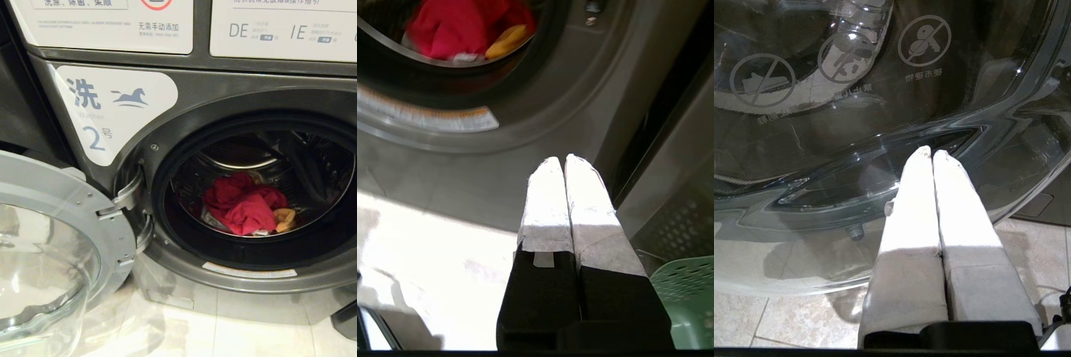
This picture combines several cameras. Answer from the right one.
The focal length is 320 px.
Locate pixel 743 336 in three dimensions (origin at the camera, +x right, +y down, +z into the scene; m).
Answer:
(-0.327, 0.348, 0.713)

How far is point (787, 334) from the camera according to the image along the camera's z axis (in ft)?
2.335

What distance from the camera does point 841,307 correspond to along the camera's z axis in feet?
2.423

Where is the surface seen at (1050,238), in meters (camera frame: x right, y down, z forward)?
(0.386, 0.145, 0.769)

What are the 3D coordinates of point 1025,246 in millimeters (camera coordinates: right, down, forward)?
(320, 162, 760)

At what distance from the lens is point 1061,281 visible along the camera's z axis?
0.715m

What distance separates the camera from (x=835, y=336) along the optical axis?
2.311ft

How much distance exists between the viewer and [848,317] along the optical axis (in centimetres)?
72.5

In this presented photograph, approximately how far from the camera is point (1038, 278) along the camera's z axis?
2.368 feet

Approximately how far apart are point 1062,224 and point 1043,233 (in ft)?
0.160

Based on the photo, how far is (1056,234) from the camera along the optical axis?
2.541ft

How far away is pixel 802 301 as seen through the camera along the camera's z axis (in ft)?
2.478

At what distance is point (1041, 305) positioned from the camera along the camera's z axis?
0.694 m
